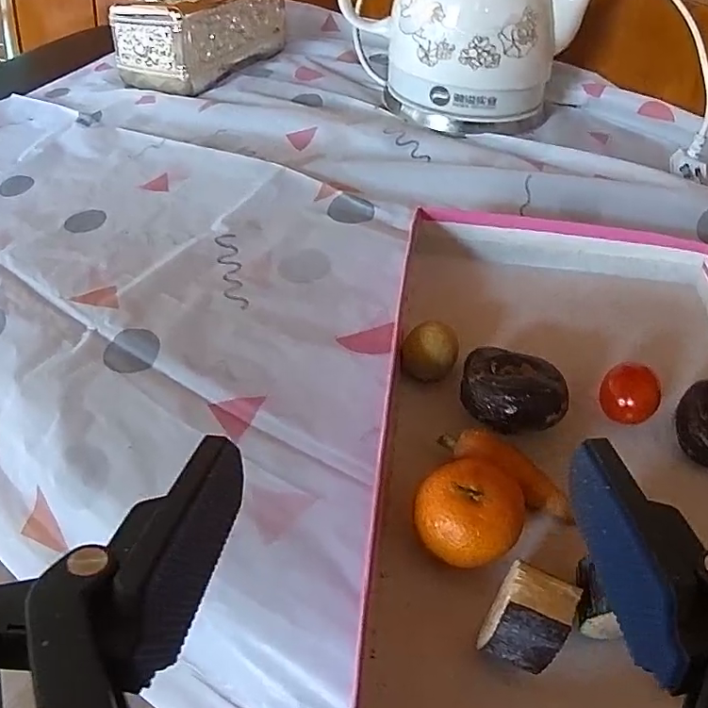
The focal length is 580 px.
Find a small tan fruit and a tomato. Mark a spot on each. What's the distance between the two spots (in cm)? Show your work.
Small tan fruit: at (432, 350), depth ≈ 25.0 cm
Tomato: at (631, 388), depth ≈ 23.9 cm
Offset across the image ≈ 8.9 cm
Depth offset = 25.0 - 23.9 = 1.1 cm
Straight-line distance = √(offset across the image² + depth offset²) = √(8.9² + 1.1²) = 9.0 cm
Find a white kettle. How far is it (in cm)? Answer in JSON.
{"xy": [479, 26], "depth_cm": 42.3}
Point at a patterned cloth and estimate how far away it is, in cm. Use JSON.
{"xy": [86, 277], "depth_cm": 30.4}
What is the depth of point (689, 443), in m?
0.228
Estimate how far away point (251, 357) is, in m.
0.269
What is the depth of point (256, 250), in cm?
33.6
